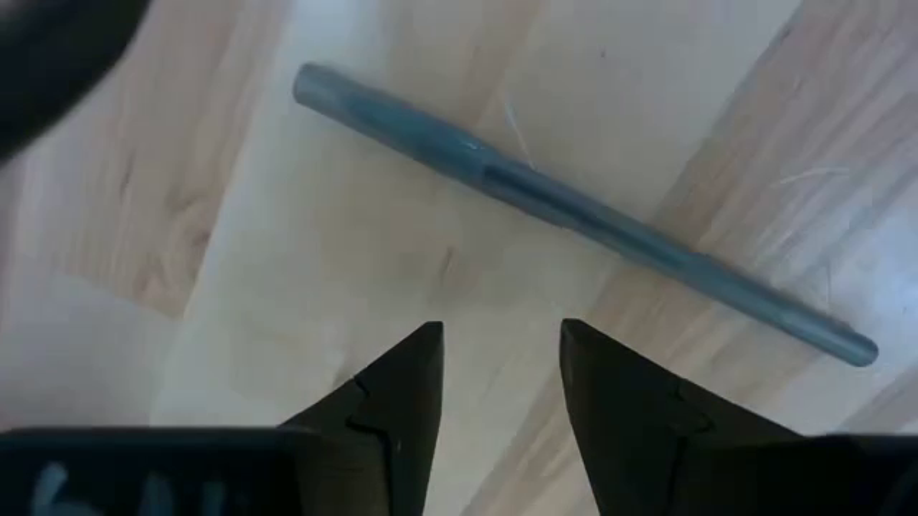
the grey pen left/right of gripper: right
up-down alignment to the grey pen, tool frame: 0.030 m up
the grey pen observed depth: 0.110 m
